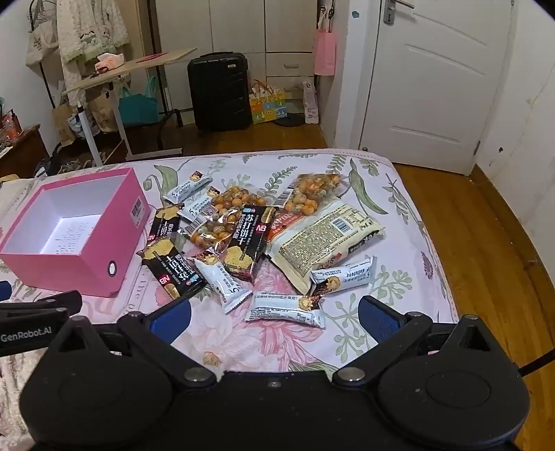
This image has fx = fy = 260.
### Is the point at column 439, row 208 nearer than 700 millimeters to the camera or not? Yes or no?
no

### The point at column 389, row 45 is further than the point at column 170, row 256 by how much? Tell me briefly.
By about 579 millimeters.

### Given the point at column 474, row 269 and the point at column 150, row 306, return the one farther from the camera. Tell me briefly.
The point at column 474, row 269, it's more distant.

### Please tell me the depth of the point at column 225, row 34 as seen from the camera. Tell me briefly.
Around 1373 millimeters.

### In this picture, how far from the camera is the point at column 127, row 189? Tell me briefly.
It's about 392 millimeters away.

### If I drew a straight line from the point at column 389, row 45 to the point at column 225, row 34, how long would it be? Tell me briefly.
1051 millimeters

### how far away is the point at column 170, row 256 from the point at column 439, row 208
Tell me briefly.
Looks like 1330 millimeters.

